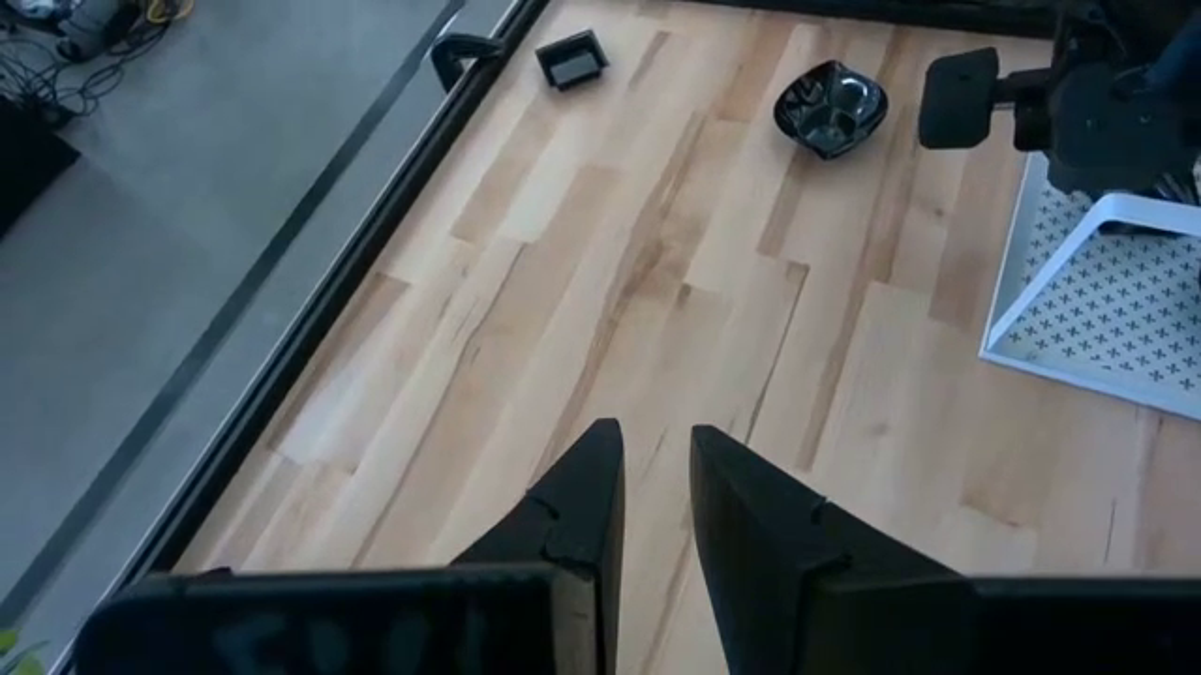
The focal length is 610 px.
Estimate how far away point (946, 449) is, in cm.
38.6
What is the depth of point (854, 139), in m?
0.48
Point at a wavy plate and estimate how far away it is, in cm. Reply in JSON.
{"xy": [832, 107], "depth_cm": 49.8}
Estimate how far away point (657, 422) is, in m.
0.43
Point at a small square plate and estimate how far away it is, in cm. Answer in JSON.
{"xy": [571, 60], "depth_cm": 60.3}
